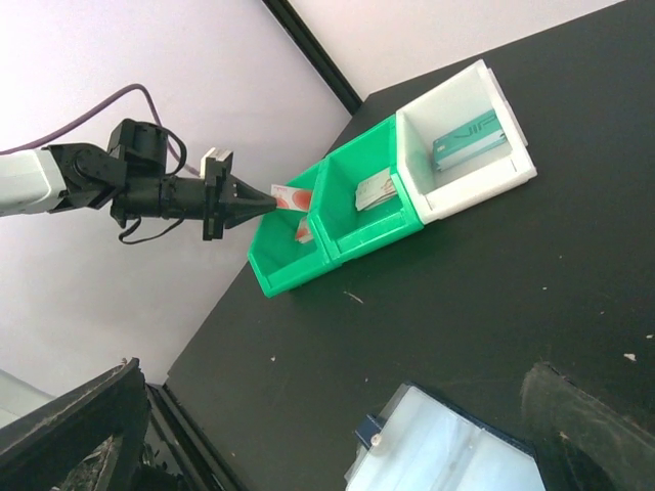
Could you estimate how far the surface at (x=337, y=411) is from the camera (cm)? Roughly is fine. 38 centimeters
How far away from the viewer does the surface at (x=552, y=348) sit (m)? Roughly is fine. 0.29 meters
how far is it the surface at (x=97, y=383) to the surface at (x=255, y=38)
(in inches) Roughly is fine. 33 inches
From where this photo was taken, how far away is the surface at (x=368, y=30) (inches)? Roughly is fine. 30 inches
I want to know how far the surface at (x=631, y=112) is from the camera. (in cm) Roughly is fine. 38 centimeters
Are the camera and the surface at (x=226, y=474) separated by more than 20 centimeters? Yes
